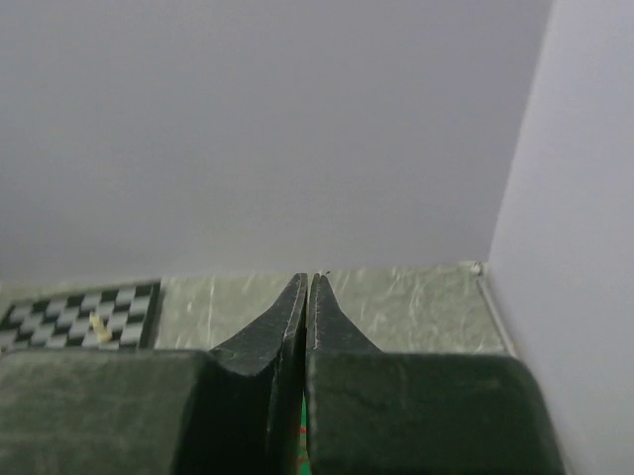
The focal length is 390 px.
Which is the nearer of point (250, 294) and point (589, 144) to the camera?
point (589, 144)

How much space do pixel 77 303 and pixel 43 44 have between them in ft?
1.622

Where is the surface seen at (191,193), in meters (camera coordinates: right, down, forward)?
(-0.255, -0.081, 0.748)

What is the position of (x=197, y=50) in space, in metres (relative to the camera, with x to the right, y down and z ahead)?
(-0.194, -0.283, 0.590)

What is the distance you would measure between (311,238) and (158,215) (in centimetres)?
31.2

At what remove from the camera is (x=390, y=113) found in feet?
2.130

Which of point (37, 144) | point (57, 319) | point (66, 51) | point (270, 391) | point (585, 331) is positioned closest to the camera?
point (270, 391)

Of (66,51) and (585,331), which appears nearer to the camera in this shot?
(585,331)

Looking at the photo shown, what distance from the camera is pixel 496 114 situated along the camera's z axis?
648mm

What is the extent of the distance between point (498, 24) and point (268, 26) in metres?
0.337

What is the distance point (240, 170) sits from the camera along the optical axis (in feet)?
2.355

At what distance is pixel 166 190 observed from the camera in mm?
745

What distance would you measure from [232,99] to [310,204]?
24.0cm

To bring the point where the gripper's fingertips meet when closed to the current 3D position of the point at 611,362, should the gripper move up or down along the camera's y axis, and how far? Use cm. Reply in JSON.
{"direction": "down", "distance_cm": 13.7}

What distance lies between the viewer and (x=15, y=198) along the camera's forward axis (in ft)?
2.486

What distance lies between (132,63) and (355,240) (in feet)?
1.666

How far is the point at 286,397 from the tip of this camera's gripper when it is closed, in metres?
0.103

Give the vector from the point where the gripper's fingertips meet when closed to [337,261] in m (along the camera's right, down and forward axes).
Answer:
(0.033, 0.039, 0.706)

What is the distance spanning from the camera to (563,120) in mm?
548

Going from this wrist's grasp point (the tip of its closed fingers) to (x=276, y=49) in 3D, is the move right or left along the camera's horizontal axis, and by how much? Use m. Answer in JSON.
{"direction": "left", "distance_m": 0.067}

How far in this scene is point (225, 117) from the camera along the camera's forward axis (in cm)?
65.5

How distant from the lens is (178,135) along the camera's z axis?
67.5 centimetres

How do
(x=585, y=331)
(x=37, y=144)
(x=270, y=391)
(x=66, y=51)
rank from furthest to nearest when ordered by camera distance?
1. (x=37, y=144)
2. (x=66, y=51)
3. (x=585, y=331)
4. (x=270, y=391)

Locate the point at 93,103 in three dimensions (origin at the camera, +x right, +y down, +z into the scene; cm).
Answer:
(-38.4, -22.0, 64.1)

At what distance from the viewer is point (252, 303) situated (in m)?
0.805

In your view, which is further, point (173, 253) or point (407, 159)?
point (173, 253)

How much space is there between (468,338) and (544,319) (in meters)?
0.136
